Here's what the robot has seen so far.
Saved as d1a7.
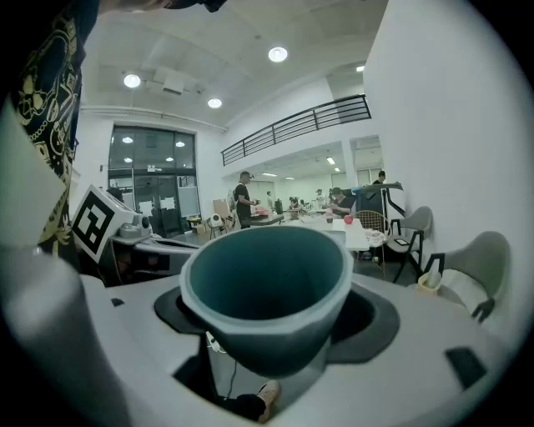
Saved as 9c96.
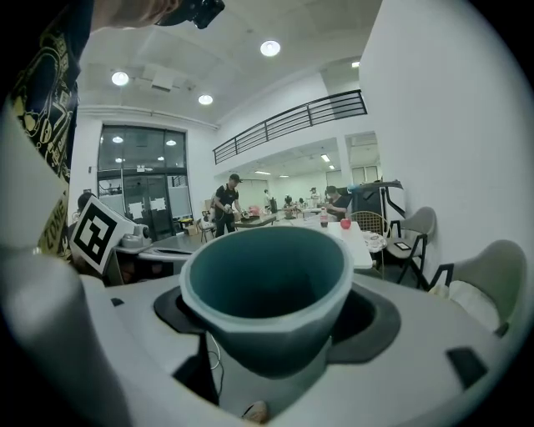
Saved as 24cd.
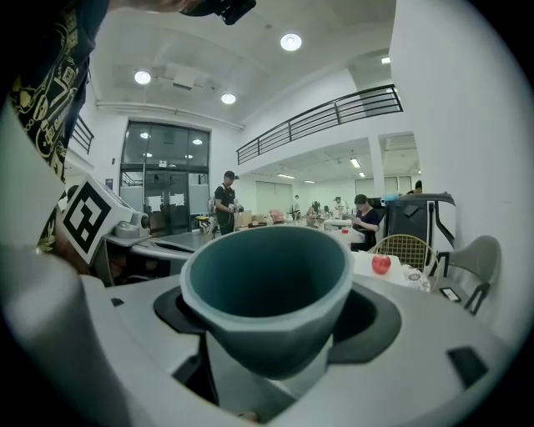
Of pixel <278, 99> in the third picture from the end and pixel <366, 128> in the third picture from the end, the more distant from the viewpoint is pixel <278, 99> in the third picture from the end.
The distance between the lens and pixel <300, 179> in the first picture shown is 6.9 m.
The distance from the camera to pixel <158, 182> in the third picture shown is 3.8 m.
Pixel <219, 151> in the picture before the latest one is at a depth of 5.4 m.
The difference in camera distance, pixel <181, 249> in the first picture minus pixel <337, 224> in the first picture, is -0.9 m.
